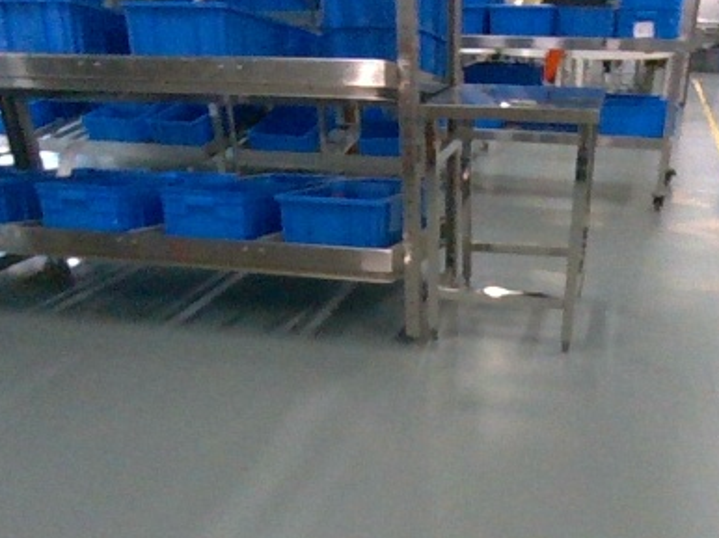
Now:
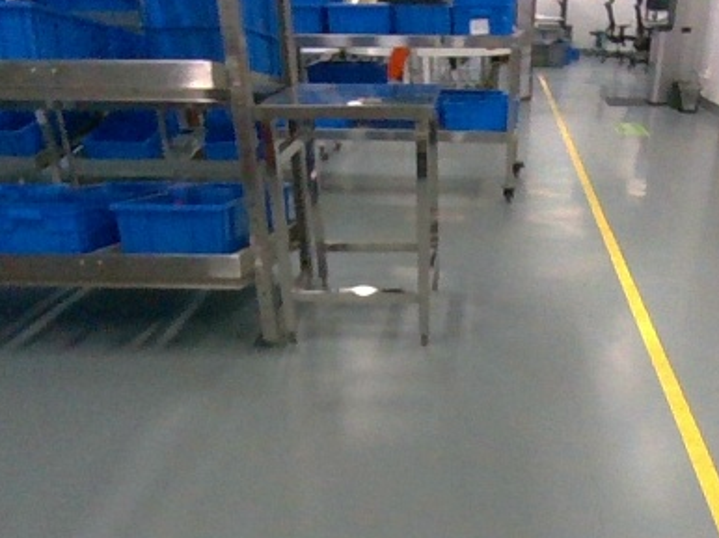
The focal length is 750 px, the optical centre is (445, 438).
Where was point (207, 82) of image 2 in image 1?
[379, 81]
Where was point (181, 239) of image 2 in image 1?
[338, 231]
